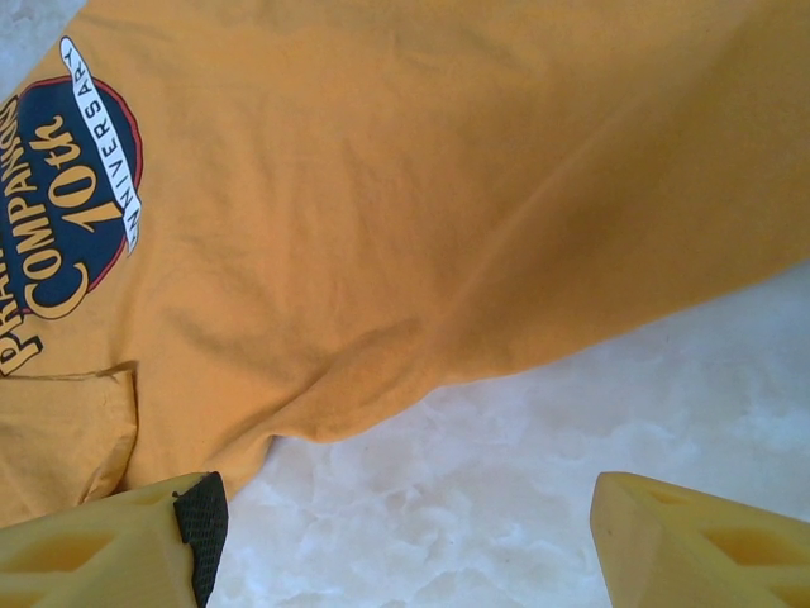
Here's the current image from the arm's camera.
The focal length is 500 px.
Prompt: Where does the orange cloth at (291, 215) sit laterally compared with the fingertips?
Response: left: 5.5cm

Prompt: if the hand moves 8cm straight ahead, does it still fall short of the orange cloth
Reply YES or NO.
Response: YES

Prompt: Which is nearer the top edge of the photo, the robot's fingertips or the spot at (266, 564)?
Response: the robot's fingertips

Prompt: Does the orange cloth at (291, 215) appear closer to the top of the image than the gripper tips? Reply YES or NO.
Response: YES

